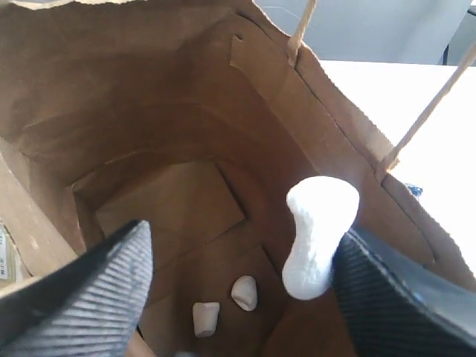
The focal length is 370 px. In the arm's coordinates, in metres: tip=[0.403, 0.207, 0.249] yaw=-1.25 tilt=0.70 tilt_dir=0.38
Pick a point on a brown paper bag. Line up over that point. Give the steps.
Brown paper bag: at (149, 89)
Spot straight below the gripper: (244, 284)
Offset right in the picture ~ -0.071 m
Offset up in the picture ~ 0.133 m
Picture right, in the arm's axes = (cos(yaw), sin(yaw)) = (cos(-1.25), sin(-1.25)) = (0.315, -0.949)
Picture up, in the arm's axes = (-sin(yaw), cos(yaw)) = (0.949, 0.315)
Move = offset right * picture right + offset up * picture up = -0.071 * (0.315, -0.949) + 0.133 * (0.949, 0.315) = (0.104, 0.109) m
New position = tip + move = (0.403, 0.207) + (0.104, 0.109) = (0.507, 0.316) m
Length of the move = sqrt(0.104**2 + 0.109**2) = 0.151 m
Already lined up (within 0.02 m)? 0.151 >= 0.02, so no
